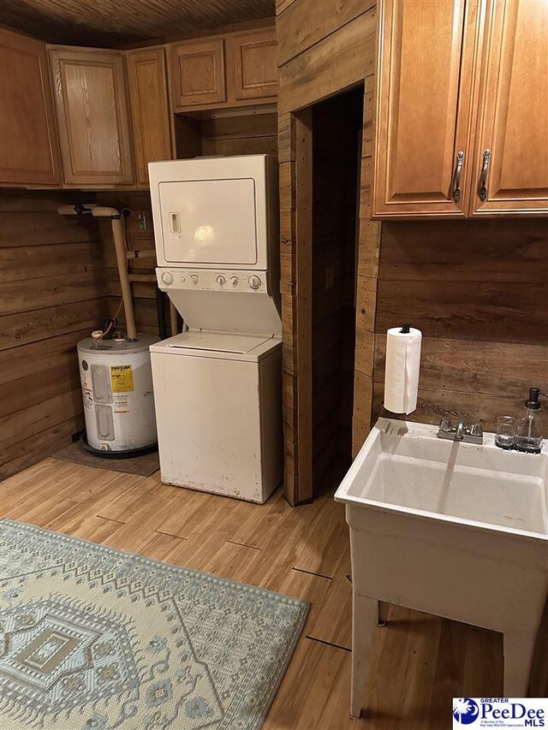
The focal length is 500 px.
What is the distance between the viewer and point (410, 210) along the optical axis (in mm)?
1381

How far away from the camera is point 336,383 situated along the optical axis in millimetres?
2994

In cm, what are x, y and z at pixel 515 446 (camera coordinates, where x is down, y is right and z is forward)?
(25, 74, 154)

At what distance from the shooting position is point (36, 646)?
5.90ft

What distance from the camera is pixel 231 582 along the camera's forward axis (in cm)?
209

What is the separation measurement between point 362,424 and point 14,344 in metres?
2.18

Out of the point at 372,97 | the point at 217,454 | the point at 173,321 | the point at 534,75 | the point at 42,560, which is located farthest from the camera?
the point at 173,321

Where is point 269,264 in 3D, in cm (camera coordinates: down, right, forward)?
(-49, -2, 244)

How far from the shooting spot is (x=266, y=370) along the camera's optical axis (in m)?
2.53

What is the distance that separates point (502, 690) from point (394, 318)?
1.26 m

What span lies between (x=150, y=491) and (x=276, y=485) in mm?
710

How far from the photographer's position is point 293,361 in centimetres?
243

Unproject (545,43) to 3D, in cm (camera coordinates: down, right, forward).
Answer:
(-75, 63, 116)

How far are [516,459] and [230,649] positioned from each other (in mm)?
1173

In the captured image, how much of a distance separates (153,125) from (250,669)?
2.67 m

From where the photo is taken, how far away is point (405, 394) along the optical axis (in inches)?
62.9

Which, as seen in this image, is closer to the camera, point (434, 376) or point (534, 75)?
point (534, 75)

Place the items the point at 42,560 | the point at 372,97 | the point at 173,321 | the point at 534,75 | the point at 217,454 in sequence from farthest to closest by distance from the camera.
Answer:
the point at 173,321
the point at 217,454
the point at 42,560
the point at 372,97
the point at 534,75

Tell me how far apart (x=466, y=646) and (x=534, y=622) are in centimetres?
64

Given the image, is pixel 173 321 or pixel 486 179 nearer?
pixel 486 179

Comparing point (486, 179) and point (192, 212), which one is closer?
point (486, 179)

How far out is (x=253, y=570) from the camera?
217 cm

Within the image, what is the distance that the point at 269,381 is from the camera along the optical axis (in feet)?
8.40
